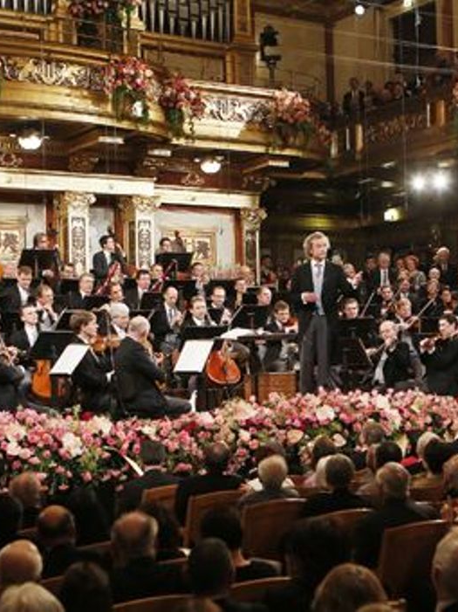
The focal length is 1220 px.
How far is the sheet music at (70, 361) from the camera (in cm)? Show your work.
Edge pixels: (49, 373), (90, 347)
Real size: about 37.1 cm
Size in pixels = sqrt((90 - 49)^2 + (373 - 347)^2) = 49 px
Distance = focal length * real size / size in pixels = 1220 * 37.1 / 49 = 923.7 cm
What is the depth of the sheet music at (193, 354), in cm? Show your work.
Edge pixels: (173, 372), (214, 340)
Real size: about 42.1 cm
Size in pixels = sqrt((214 - 173)^2 + (372 - 340)^2) = 52 px
Distance = focal length * real size / size in pixels = 1220 * 42.1 / 52 = 987.7 cm
